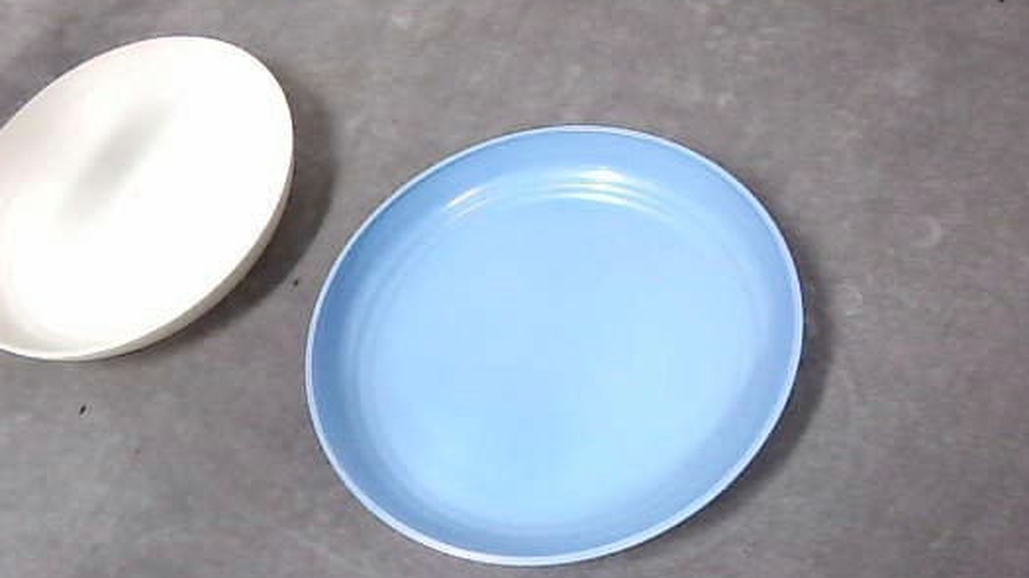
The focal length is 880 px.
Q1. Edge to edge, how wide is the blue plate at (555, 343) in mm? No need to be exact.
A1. About 197 mm

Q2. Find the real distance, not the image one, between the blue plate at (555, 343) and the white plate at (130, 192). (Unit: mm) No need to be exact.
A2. About 257 mm

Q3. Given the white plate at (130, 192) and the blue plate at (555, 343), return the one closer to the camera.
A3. The blue plate

